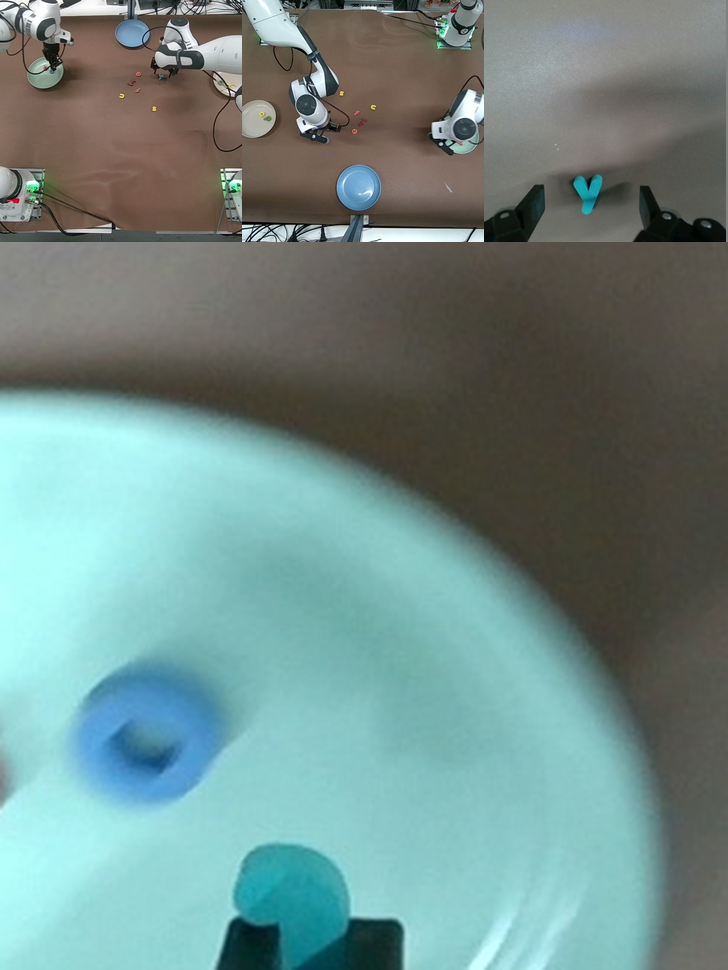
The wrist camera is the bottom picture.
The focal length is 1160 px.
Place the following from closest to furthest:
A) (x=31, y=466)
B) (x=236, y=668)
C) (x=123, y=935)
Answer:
(x=31, y=466), (x=236, y=668), (x=123, y=935)

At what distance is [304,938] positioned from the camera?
154 millimetres

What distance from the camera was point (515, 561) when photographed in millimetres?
199

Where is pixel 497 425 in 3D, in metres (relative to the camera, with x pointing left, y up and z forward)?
(-0.022, 0.030, 0.188)

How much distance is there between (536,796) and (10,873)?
10.0cm

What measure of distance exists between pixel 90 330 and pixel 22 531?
34 millimetres

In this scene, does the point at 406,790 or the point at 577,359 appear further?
the point at 406,790

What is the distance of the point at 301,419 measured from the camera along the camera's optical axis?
0.612 feet

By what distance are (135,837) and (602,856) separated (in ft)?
0.281

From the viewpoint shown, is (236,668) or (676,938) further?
(676,938)

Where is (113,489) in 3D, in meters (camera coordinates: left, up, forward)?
(0.039, 0.018, 0.178)

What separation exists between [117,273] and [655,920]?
0.542 feet

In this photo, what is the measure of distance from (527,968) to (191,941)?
6.5 cm

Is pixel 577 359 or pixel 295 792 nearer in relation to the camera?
pixel 577 359

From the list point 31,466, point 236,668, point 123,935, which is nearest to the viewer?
point 31,466

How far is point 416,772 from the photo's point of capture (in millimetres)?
209

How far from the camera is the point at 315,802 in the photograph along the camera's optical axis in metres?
0.214

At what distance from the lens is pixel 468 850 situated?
0.216 meters

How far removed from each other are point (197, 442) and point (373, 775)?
77 mm

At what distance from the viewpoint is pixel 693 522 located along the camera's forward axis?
0.197 meters

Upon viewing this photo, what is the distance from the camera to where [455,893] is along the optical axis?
0.222 metres

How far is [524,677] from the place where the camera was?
18.9cm

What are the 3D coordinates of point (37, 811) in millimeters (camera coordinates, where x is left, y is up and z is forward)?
(60, -38, 215)
